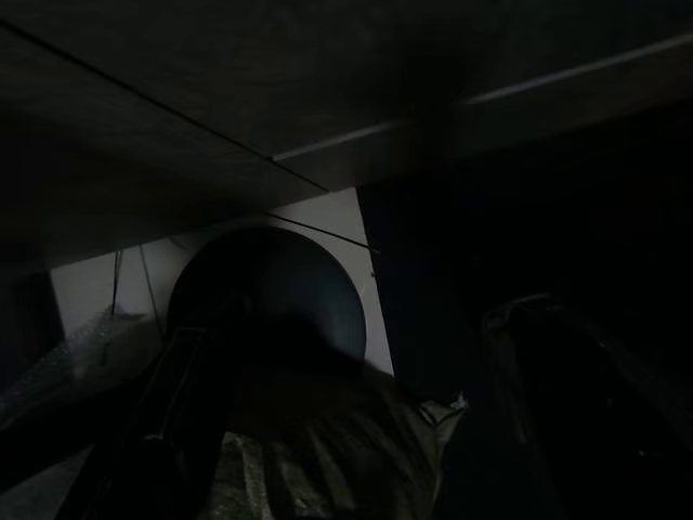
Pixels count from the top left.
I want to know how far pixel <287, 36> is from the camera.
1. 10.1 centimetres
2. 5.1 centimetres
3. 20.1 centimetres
3. 20.1 centimetres
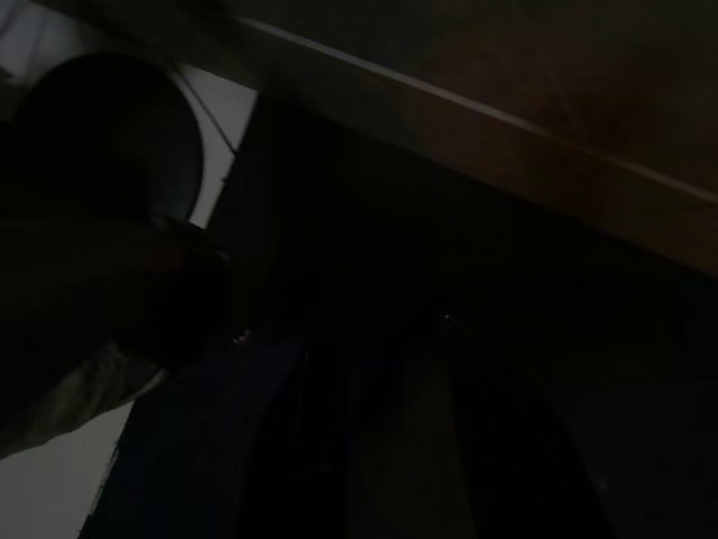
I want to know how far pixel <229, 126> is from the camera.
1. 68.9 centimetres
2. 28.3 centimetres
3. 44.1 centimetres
1. 68.9 centimetres
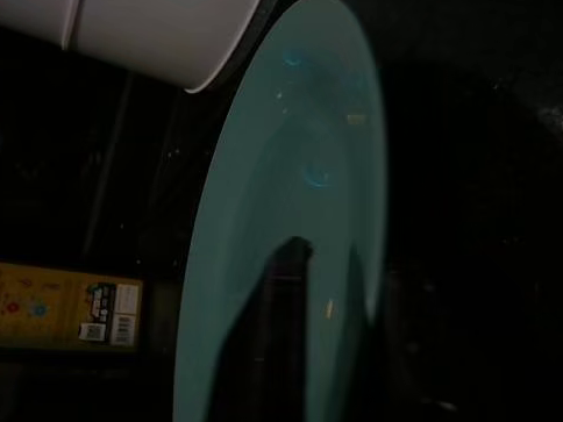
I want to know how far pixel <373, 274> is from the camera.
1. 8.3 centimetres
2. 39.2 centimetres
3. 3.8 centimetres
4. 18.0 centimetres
1. 8.3 centimetres
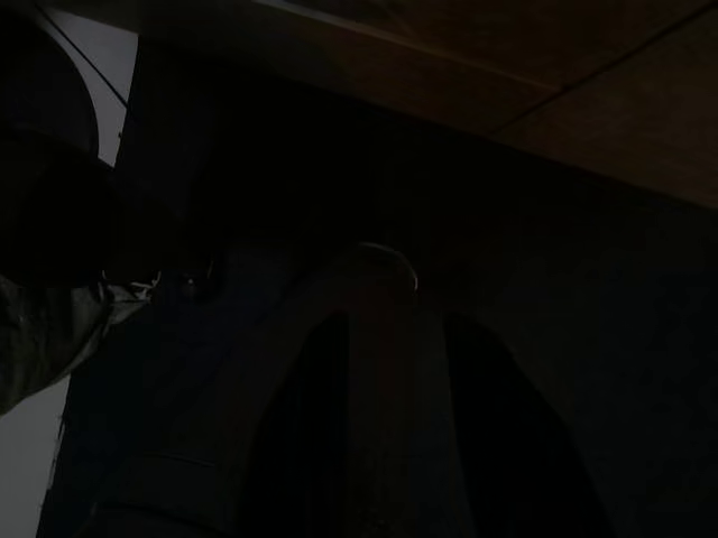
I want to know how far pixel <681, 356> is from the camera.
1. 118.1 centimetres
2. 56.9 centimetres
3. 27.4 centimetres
2. 56.9 centimetres
